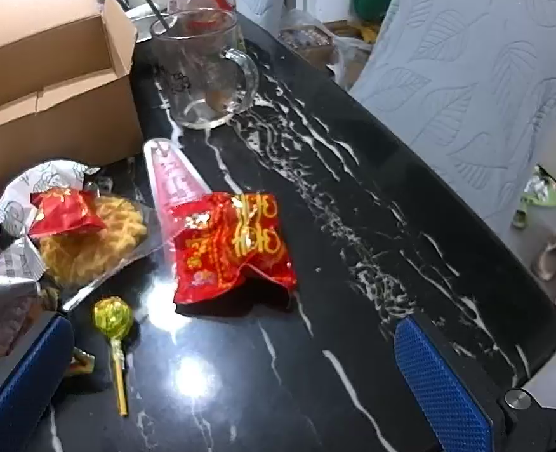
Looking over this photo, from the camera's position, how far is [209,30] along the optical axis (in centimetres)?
37.2

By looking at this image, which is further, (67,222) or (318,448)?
(67,222)

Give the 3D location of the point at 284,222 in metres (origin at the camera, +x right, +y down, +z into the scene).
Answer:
(0.005, -0.003, 0.313)

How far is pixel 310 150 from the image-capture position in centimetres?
37.5

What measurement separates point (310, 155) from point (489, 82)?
413mm

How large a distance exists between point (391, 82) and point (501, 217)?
33.0cm

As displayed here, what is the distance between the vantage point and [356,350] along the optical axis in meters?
0.242

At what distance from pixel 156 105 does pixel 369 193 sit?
0.267 metres

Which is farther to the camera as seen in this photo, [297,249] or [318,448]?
[297,249]

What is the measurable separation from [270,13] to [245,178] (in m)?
0.527

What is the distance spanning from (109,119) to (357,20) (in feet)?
7.506

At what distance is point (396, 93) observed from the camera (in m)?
0.701

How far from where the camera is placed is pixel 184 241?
0.278 m

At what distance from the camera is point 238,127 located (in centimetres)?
39.8

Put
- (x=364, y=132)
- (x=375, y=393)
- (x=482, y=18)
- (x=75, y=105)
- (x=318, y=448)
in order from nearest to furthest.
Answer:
(x=318, y=448) < (x=375, y=393) < (x=75, y=105) < (x=364, y=132) < (x=482, y=18)

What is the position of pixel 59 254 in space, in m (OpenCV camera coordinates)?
(-0.152, 0.022, 0.244)

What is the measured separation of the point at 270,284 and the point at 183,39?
0.723 ft

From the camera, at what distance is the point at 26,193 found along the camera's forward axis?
263 millimetres

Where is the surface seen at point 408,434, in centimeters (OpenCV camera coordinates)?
(8.1, 12.5, 20.3)

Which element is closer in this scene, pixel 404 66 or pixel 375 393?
pixel 375 393

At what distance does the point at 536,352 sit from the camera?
0.233 metres

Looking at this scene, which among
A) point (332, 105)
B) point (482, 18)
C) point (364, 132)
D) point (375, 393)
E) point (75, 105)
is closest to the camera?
point (375, 393)

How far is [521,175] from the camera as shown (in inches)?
21.61
